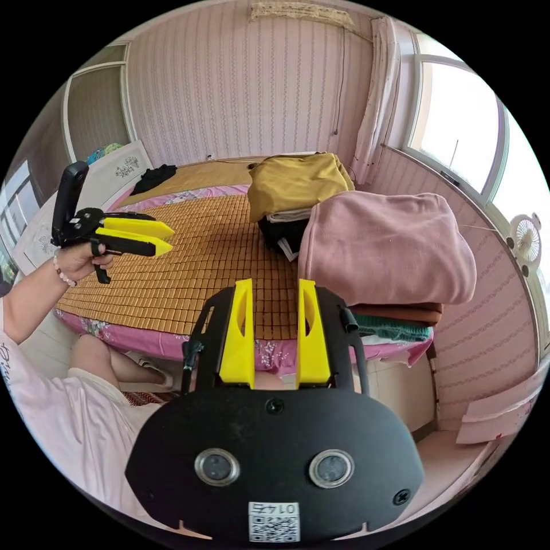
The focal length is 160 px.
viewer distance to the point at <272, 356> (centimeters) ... 42.0
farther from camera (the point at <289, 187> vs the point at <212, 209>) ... point at <212, 209>
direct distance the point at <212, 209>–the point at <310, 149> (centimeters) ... 159.5
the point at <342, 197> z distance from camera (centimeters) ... 24.9
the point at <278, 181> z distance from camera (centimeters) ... 43.8
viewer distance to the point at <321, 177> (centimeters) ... 42.3
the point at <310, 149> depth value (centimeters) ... 152.4
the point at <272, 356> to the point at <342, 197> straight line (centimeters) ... 41.6
